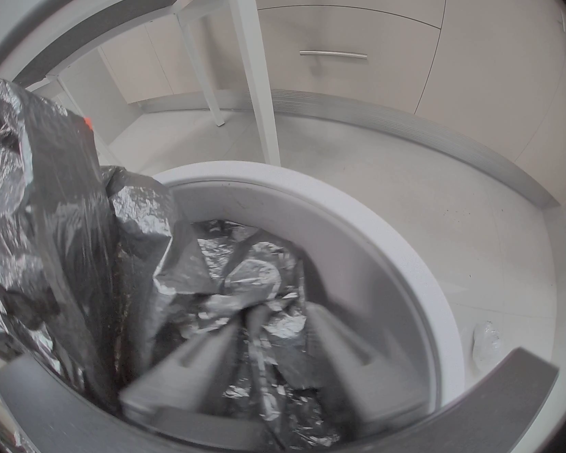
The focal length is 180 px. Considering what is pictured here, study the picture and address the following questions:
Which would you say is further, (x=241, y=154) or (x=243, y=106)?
(x=243, y=106)

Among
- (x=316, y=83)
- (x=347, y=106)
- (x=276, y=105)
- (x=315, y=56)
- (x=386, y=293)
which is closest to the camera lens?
(x=386, y=293)

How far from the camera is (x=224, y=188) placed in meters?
0.090

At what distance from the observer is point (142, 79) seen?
448 millimetres

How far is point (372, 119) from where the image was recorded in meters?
0.447

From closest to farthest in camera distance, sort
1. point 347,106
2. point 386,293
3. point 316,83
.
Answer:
point 386,293 < point 316,83 < point 347,106

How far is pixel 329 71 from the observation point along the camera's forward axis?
333 millimetres

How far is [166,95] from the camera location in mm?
514

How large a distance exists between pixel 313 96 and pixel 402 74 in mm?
261

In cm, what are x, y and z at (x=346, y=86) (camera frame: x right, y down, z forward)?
(16.6, -34.2, 35.2)

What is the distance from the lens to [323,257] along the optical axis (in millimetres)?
99

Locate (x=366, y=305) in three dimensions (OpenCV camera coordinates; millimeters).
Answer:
(45, 42, 87)

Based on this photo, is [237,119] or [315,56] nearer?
[315,56]

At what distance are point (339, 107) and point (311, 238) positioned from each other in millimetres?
535

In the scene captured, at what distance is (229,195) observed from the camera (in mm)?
94

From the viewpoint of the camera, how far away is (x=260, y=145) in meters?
0.461

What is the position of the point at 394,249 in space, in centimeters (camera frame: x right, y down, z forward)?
(4.3, 0.9, 6.2)

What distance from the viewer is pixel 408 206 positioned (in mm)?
347

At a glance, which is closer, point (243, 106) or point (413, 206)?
point (413, 206)

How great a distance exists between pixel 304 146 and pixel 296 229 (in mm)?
416

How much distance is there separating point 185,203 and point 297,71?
46.8 cm

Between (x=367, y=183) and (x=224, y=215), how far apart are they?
374 millimetres
